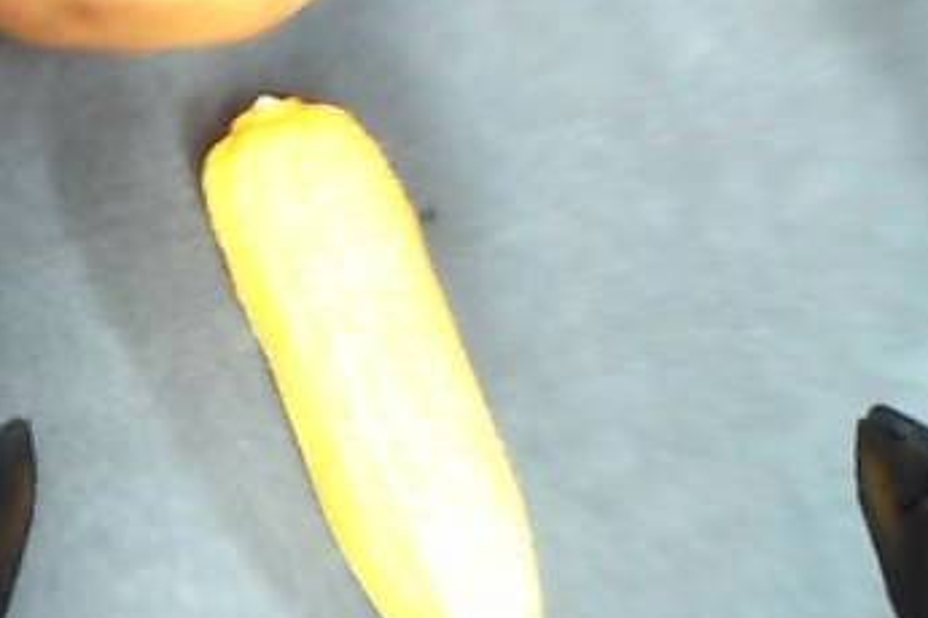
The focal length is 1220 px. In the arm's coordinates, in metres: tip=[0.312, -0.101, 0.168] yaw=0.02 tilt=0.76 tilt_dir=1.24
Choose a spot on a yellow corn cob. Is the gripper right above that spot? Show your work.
Yellow corn cob: at (318, 237)
Going straight down, the gripper lands at: (243, 553)
Offset right in the picture ≈ 0.006 m
Offset up in the picture ≈ 0.060 m
Picture right, in the arm's axes = (cos(yaw), sin(yaw)) = (cos(0.02), sin(0.02)) = (1.000, 0.020)
Picture up, in the arm's axes = (-sin(yaw), cos(yaw)) = (-0.020, 1.000)
Move = offset right · picture right + offset up · picture up = 0.006 · (1.000, 0.020) + 0.060 · (-0.020, 1.000) = (0.005, 0.060) m
New position = tip + move = (0.312, -0.101) + (0.005, 0.060) = (0.317, -0.041) m
Distance to move = √(0.005² + 0.060²) = 0.060 m
Lined up (within 0.02 m)? 0.060 ≥ 0.02, so no
